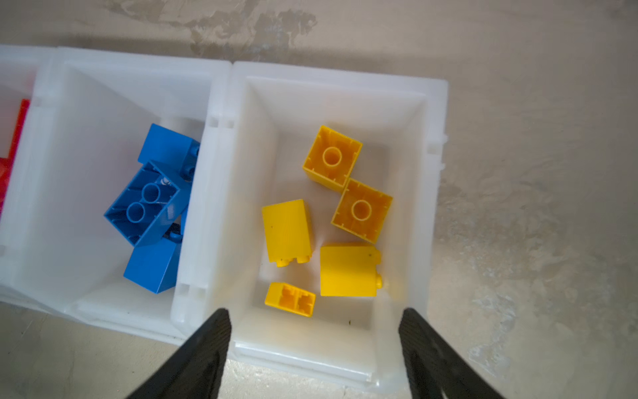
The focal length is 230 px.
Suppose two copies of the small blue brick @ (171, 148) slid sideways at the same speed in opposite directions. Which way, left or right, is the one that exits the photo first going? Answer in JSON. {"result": "left"}
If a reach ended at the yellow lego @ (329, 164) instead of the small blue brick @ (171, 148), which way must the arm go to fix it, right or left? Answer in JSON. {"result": "left"}
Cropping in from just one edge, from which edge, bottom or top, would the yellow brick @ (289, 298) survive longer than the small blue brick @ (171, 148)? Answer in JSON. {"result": "top"}
